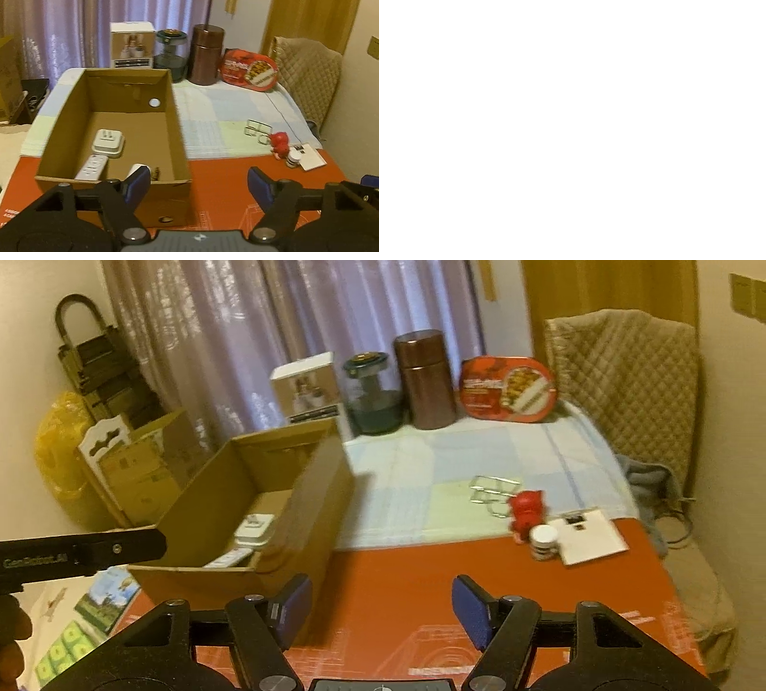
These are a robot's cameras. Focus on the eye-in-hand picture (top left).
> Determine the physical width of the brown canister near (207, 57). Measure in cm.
10.5 cm.
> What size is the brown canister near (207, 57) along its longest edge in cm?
20.8 cm.
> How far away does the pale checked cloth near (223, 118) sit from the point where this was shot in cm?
62.4 cm.
